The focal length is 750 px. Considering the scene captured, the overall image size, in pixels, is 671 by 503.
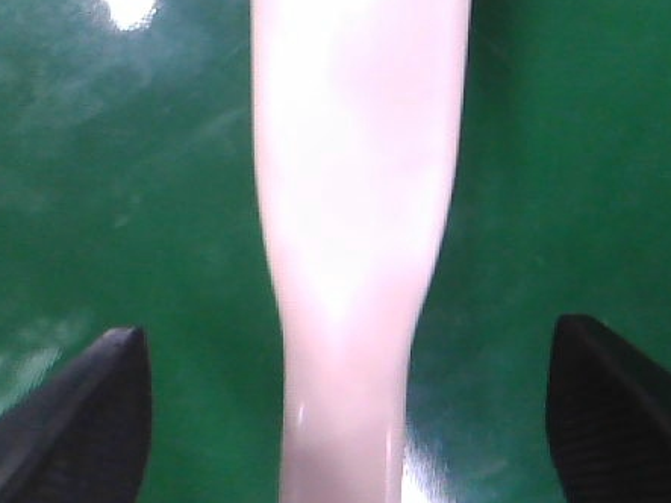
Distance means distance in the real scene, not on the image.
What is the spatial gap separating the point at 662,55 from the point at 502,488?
0.431ft

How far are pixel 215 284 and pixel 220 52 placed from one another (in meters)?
0.06

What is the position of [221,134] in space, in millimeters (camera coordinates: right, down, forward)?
(-30, -31, 195)

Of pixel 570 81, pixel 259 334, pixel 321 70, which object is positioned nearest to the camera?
pixel 321 70

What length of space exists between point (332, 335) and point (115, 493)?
54 mm

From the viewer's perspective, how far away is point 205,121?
0.638 ft

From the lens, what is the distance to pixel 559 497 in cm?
23.2

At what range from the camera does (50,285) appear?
0.21 metres

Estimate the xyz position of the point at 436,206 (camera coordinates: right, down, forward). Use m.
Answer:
(0.020, -0.009, 0.144)

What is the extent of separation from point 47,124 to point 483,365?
136 mm

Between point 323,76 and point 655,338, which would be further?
point 655,338

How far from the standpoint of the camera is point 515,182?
7.87 inches

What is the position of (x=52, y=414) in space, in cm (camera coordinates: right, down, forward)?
(-3.3, 1.9, 9.1)

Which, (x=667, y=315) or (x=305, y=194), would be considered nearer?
(x=305, y=194)

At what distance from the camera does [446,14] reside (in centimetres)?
13.2

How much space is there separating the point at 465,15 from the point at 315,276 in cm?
5.7

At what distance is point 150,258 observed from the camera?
20.6cm

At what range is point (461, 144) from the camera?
19.5 cm

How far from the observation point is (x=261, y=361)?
21.6 cm

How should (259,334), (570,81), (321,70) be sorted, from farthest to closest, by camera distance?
(259,334)
(570,81)
(321,70)

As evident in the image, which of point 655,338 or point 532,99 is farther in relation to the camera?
point 655,338

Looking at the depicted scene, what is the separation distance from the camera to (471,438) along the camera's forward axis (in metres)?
0.22

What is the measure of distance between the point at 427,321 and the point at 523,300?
0.03 meters
